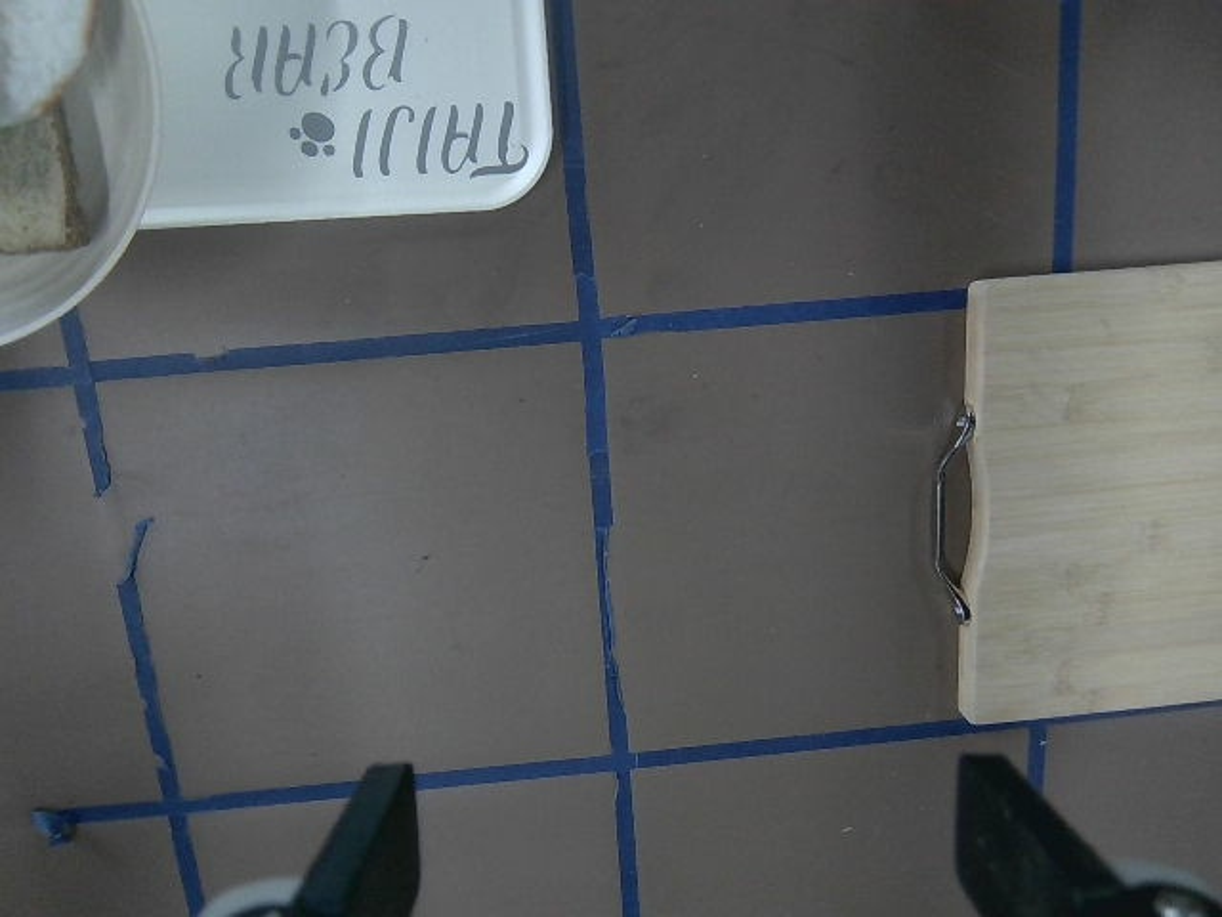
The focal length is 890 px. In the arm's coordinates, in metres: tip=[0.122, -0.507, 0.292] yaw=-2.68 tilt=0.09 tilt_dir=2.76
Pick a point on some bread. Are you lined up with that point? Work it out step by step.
Bread: at (41, 211)
Where the gripper would land: (605, 472)
Gap right in the image ≈ -0.222 m
Gap up in the image ≈ 0.126 m
Image right, in the arm's axes = (cos(yaw), sin(yaw)) = (cos(-2.68), sin(-2.68)) = (-0.895, -0.445)
Image up, in the arm's axes = (-sin(yaw), cos(yaw)) = (0.445, -0.895)
Move = gap right × image right + gap up × image up = -0.222 × (-0.895, -0.445) + 0.126 × (0.445, -0.895) = (0.255, -0.014) m
Goal = tip + move = (0.122, -0.507) + (0.255, -0.014) = (0.377, -0.521) m
Length of the move = √(0.255² + (-0.014)²) = 0.255 m
Lined up (within 0.02 m)? 0.255 ≥ 0.02, so no
